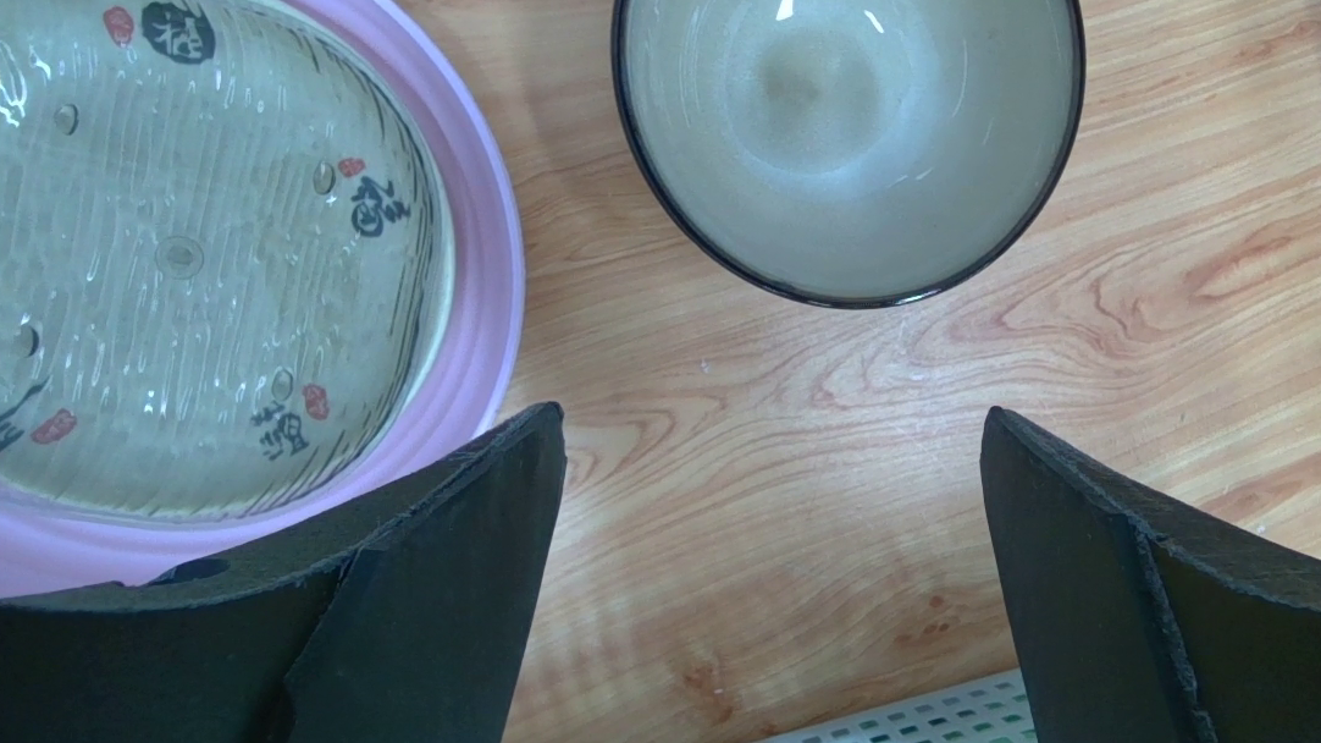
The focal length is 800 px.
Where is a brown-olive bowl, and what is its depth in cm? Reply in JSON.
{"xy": [847, 66], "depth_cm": 26.1}
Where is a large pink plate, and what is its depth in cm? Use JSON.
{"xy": [490, 231], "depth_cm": 22.9}
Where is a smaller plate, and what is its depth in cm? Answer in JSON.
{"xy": [187, 249], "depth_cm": 22.8}
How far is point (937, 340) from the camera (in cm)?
29.0
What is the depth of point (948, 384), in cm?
29.3
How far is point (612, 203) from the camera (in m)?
0.262
